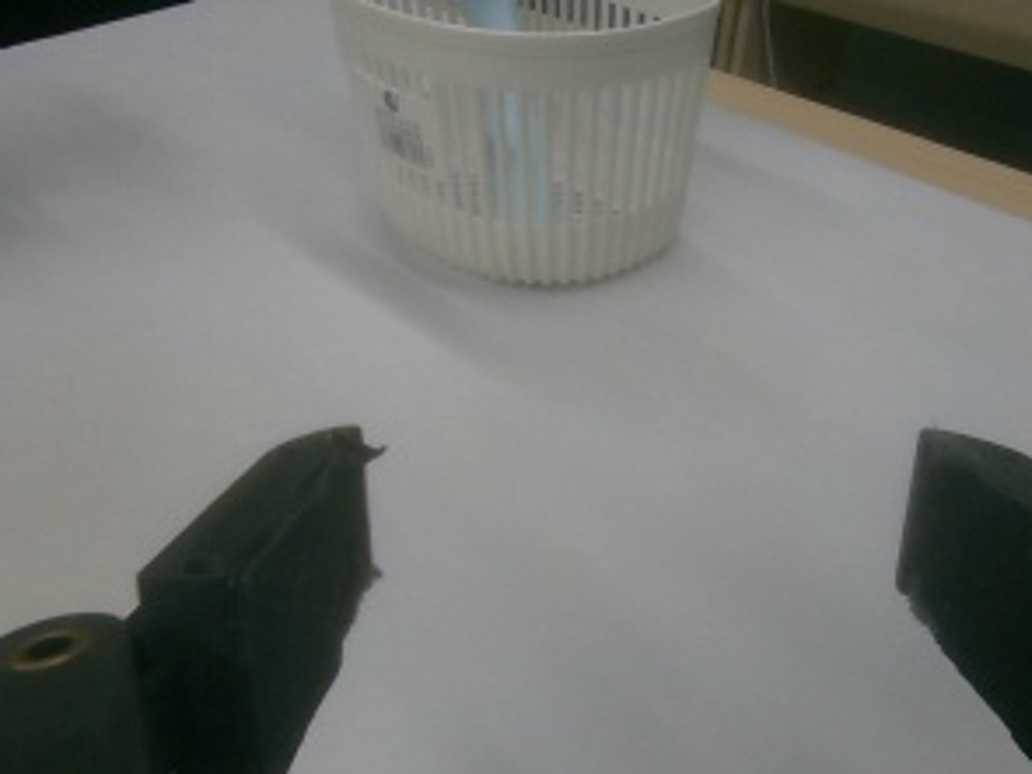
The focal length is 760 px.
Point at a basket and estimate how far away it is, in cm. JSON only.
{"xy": [526, 131], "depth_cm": 26.1}
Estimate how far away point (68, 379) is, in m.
0.273
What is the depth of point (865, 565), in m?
0.226
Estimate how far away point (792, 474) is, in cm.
25.0
